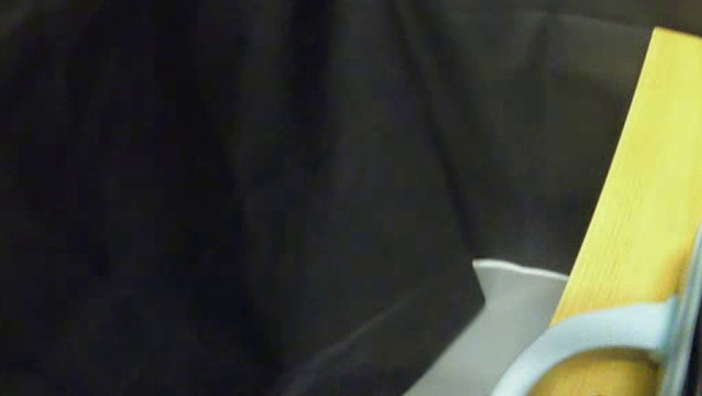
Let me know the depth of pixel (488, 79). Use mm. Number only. 642
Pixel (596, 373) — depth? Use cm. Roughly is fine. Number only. 17
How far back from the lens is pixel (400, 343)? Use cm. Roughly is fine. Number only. 72
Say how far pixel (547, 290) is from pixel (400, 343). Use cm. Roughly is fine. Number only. 34
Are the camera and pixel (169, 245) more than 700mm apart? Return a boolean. False
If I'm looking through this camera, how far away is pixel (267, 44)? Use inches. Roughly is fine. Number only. 19
